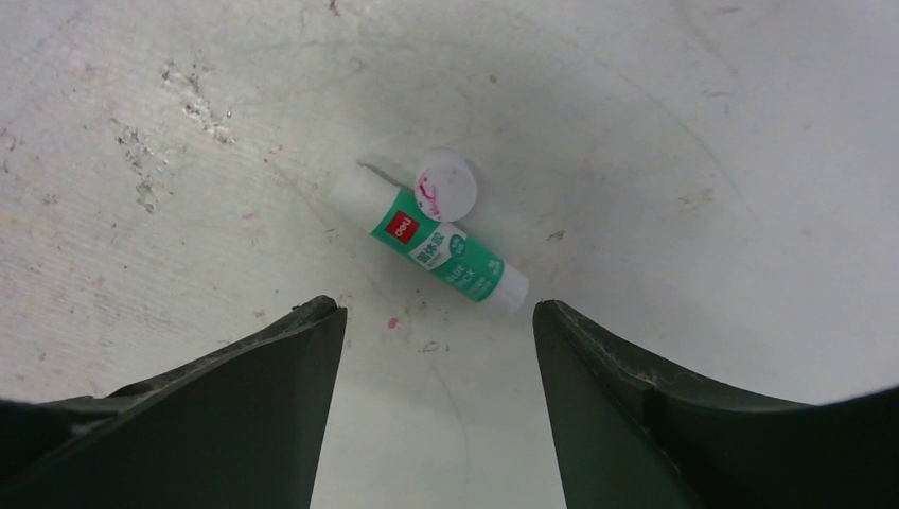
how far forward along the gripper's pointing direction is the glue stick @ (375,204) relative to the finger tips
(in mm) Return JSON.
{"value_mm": 29}
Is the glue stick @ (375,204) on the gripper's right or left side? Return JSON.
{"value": "left"}
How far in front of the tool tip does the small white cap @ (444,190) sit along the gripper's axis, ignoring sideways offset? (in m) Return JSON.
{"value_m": 0.028}
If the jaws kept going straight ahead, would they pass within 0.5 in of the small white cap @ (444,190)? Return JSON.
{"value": false}
